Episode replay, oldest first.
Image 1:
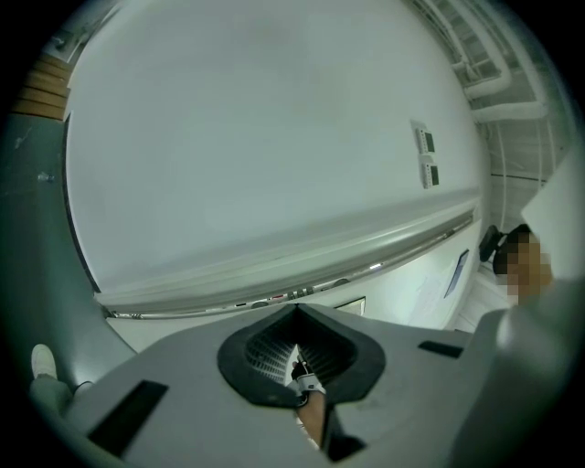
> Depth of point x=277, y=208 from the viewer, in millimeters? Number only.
314
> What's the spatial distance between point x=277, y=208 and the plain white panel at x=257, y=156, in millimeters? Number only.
128
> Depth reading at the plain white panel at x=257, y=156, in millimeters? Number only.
276
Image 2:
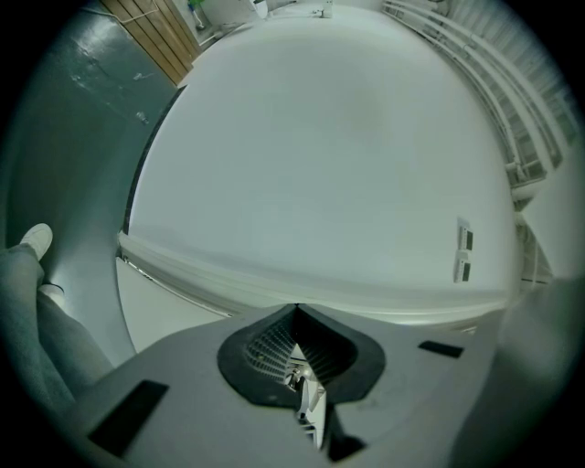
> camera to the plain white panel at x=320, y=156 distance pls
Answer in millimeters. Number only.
356
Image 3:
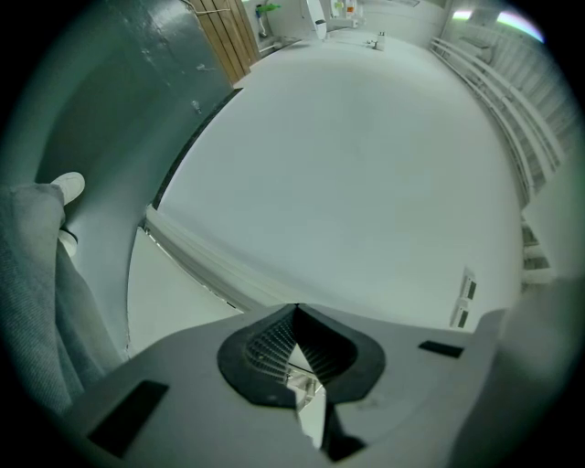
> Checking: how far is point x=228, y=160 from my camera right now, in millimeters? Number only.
480
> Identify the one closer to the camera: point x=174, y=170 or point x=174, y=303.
point x=174, y=303
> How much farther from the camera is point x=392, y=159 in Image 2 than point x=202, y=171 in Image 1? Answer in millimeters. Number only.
65
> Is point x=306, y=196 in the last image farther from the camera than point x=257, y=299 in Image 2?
yes
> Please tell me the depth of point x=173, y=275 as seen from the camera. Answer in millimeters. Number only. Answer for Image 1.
319
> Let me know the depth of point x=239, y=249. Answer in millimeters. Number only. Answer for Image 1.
331
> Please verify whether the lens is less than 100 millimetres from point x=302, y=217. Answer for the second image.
no
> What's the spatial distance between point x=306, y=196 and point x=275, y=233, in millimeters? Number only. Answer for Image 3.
145
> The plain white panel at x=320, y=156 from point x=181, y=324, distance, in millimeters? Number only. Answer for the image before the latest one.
702
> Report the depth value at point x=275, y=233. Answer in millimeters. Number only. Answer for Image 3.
404
